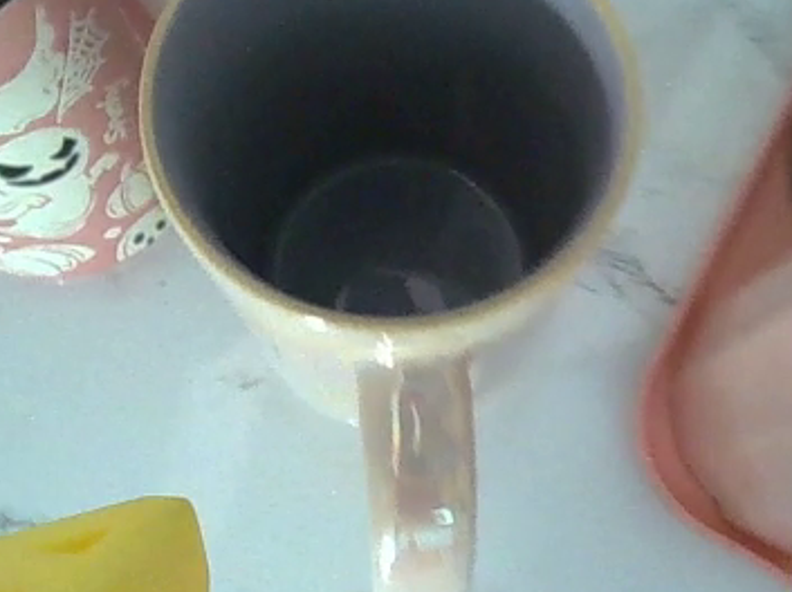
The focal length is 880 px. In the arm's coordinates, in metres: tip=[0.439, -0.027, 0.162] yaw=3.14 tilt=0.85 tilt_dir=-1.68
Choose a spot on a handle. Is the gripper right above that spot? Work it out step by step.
Handle: at (416, 409)
Where the gripper would land: (465, 558)
Gap right in the picture ≈ -0.010 m
Gap up in the picture ≈ 0.024 m
Picture right, in the arm's axes = (cos(yaw), sin(yaw)) = (cos(3.14), sin(3.14)) = (-1.000, 0.002)
Picture up, in the arm's axes = (-sin(yaw), cos(yaw)) = (-0.002, -1.000)
Move = gap right * picture right + gap up * picture up = -0.010 * (-1.000, 0.002) + 0.024 * (-0.002, -1.000) = (0.010, -0.024) m
Goal = tip + move = (0.439, -0.027) + (0.010, -0.024) = (0.449, -0.051) m
Length of the move = sqrt(0.010^2 + (-0.024)^2) = 0.026 m
Lined up (within 0.02 m)? 0.026 >= 0.02, so no
